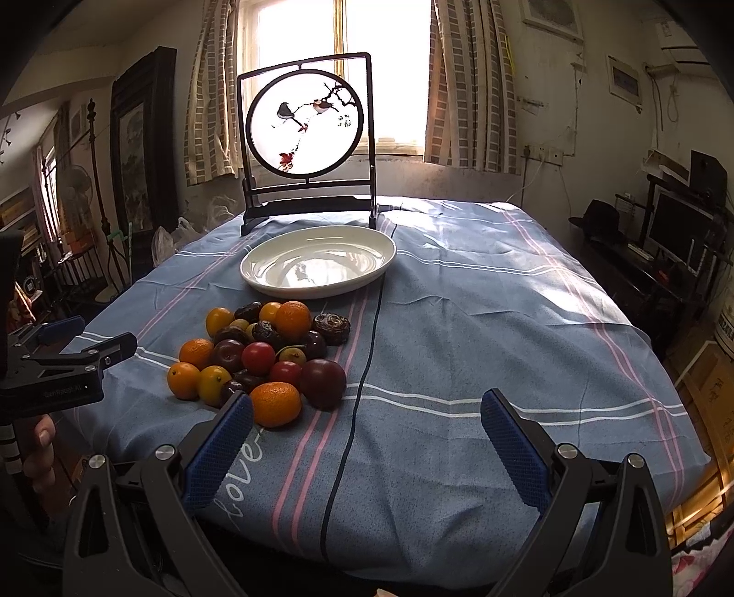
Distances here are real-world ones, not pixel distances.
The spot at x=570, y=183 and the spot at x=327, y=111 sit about 1250 mm from each other.
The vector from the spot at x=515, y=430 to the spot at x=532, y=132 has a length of 1487 mm.
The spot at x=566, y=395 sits 219 mm from the camera.
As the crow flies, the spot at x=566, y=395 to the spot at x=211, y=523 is 329 mm.
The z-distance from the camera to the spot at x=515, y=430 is 80 mm.
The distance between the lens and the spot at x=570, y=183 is 1063 mm.
